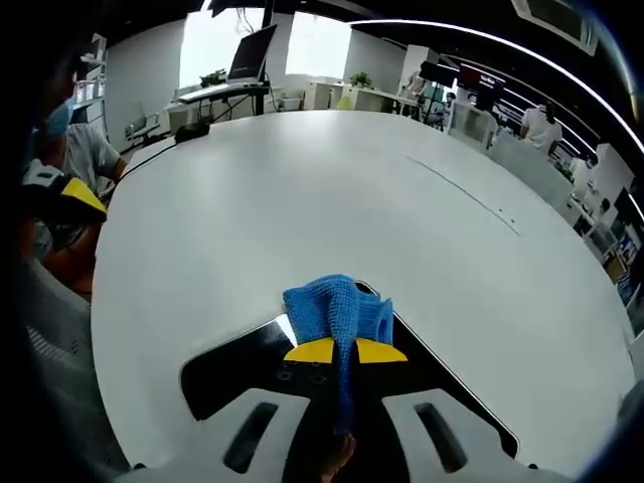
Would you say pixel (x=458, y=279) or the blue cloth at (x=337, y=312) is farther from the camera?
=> pixel (x=458, y=279)
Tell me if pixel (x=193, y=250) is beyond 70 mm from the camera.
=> yep
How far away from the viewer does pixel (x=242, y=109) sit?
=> 152.9 cm
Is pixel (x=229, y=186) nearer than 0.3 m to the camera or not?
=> yep
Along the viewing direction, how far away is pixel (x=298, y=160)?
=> 32.0 cm
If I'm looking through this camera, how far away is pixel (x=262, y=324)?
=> 13.1 cm
